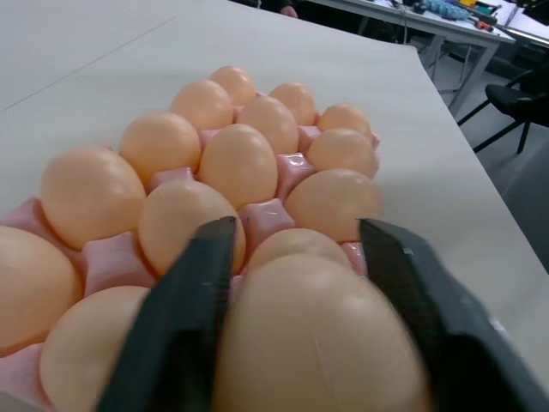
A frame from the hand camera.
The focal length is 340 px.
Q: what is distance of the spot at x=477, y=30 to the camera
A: Approximately 46.1 inches.
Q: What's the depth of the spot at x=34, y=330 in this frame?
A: I'd estimate 3.9 inches.
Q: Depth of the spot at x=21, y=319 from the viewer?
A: The spot at x=21, y=319 sits about 3.8 inches away.
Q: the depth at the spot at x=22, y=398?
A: Depth: 3.6 inches.
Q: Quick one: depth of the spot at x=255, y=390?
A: Looks like 2.4 inches.
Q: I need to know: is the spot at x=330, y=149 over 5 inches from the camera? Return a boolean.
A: true
